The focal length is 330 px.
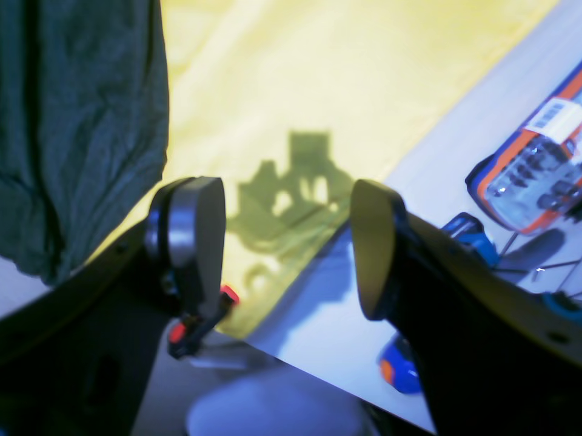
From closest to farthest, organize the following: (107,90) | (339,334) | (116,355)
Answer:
(116,355), (107,90), (339,334)

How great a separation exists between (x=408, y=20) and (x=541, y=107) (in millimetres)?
160

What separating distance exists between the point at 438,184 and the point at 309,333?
9.19 inches

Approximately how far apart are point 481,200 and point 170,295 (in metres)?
0.334

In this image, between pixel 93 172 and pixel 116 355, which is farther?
pixel 93 172

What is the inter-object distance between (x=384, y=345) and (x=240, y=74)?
380mm

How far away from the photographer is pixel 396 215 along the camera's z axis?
0.091 meters

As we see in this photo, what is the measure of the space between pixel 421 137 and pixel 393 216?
10.16 inches

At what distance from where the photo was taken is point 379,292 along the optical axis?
9.6cm

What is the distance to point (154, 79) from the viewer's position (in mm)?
260

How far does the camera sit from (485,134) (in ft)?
1.073

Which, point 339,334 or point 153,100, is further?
point 339,334

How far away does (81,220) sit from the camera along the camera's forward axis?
302 millimetres

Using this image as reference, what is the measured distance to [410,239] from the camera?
0.282 ft

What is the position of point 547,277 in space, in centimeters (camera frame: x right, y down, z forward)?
(32.7, 7.6, 43.0)

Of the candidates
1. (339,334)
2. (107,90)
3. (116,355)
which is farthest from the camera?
(339,334)

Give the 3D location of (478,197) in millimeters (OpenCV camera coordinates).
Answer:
(188, -20, 337)

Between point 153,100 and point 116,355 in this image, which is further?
point 153,100

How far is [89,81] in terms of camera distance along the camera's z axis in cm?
25.3

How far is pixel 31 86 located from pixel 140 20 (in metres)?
0.098

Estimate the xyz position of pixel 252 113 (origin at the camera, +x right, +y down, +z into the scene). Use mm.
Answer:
(-33, -88, 280)

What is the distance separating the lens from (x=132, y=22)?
240 millimetres

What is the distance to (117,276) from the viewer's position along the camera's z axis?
0.071m
